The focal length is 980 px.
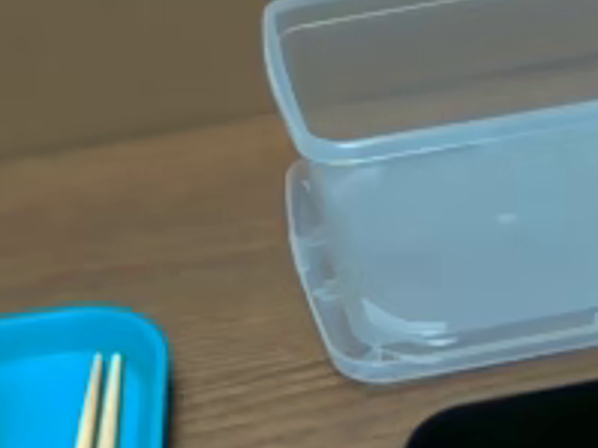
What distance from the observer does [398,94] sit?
20.75 inches

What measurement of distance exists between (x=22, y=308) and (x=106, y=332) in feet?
0.250

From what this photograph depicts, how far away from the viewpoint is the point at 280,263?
0.490 metres

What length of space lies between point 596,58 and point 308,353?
0.795 ft

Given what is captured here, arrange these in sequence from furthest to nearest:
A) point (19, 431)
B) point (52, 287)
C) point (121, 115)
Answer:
point (121, 115) > point (52, 287) > point (19, 431)

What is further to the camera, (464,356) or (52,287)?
(52,287)

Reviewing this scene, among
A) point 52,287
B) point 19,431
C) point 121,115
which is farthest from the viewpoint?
point 121,115

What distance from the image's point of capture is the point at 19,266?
0.522 m

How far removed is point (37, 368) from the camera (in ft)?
1.426

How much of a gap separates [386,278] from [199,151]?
25.4 cm

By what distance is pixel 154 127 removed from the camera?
0.648 metres

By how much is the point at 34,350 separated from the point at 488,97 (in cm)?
27.4

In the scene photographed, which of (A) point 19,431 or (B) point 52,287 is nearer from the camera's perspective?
(A) point 19,431

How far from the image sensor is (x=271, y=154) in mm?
595

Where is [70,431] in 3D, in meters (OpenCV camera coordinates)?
(-0.091, 0.082, 0.395)

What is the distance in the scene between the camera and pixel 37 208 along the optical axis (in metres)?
0.579

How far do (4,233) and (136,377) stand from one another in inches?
7.38

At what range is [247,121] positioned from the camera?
645 mm

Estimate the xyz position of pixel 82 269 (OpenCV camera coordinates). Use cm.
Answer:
(-11.3, 2.3, 51.0)

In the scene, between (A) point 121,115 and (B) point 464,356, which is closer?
(B) point 464,356

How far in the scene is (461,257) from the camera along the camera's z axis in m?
0.387

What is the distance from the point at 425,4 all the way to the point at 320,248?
139mm

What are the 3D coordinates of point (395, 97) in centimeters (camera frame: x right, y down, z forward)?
(5.2, -6.9, 52.8)
